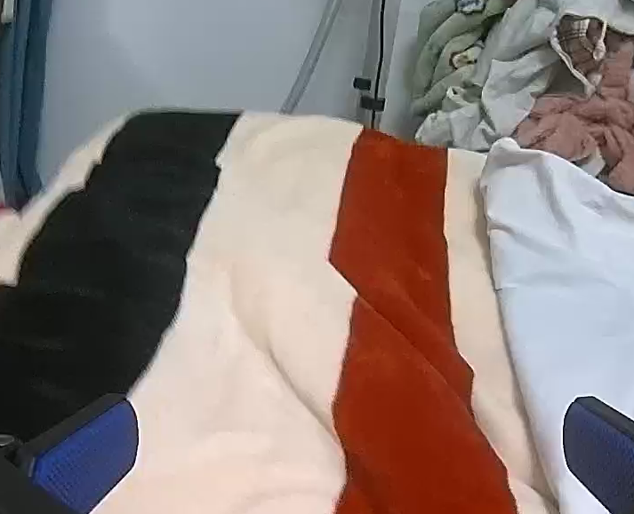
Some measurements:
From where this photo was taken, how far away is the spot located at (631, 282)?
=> approximately 16 in
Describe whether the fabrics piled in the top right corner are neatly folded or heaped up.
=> They are heaped up in a crumpled pile.
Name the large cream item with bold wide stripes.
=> a blanket
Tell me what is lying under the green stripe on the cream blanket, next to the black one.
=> The cream blanket has no green stripe; the stripe besides the black one is rusty red.
